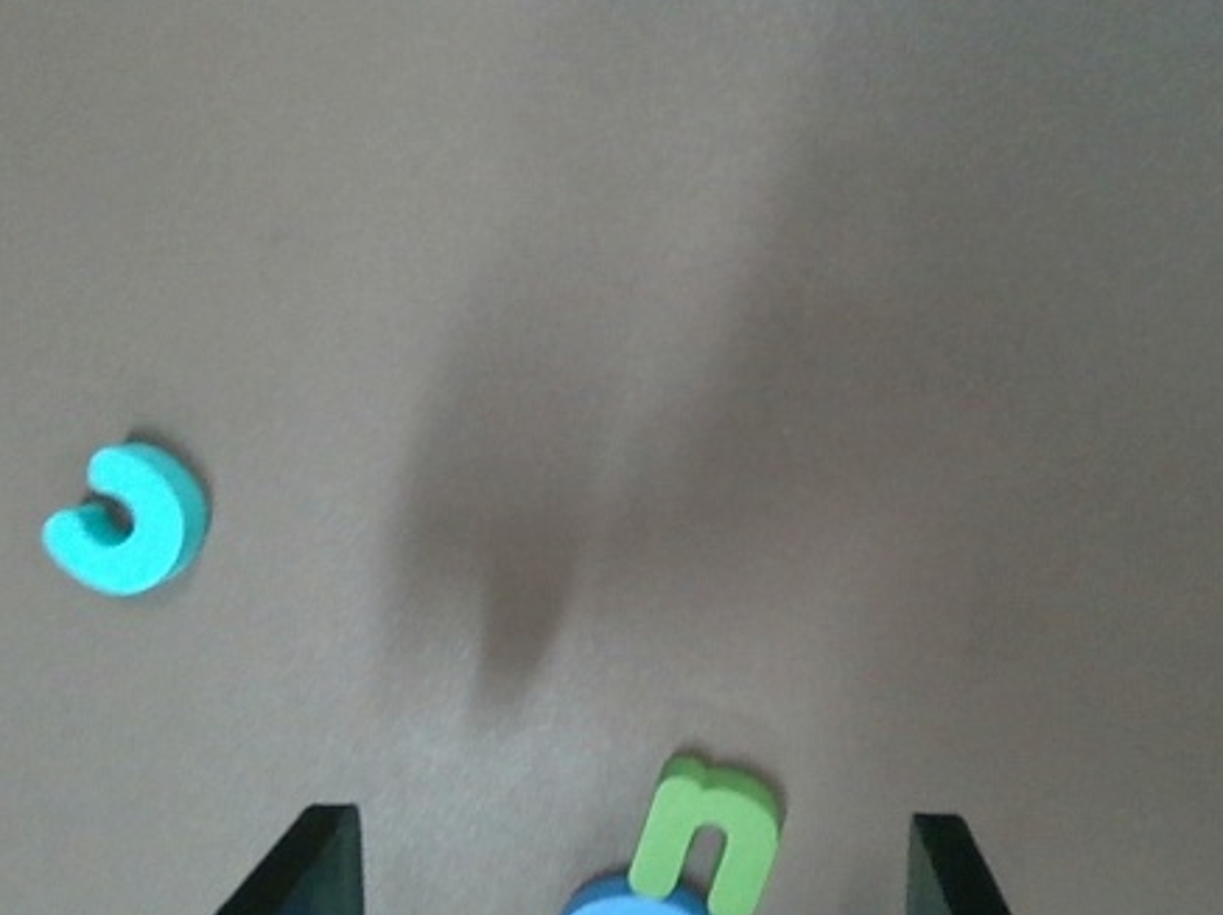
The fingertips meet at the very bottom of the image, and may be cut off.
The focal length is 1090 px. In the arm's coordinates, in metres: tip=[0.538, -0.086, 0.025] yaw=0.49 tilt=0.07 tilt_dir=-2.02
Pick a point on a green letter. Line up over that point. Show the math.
Green letter: at (698, 793)
Spot straight below the gripper: (651, 808)
Error right in the image ~ 0.007 m
Error up in the image ~ 0.003 m
Image right, in the arm's axes = (cos(yaw), sin(yaw)) = (cos(0.49), sin(0.49)) = (0.882, 0.471)
Image up, in the arm's axes = (-sin(yaw), cos(yaw)) = (-0.471, 0.882)
Move = error right * image right + error up * image up = 0.007 * (0.882, 0.471) + 0.003 * (-0.471, 0.882) = (0.005, 0.006) m
Goal = tip + move = (0.538, -0.086) + (0.005, 0.006) = (0.543, -0.080) m
Length of the move = sqrt(0.005**2 + 0.006**2) = 0.008 m
Lined up before the move (within 0.02 m)? 0.008 < 0.02, so yes
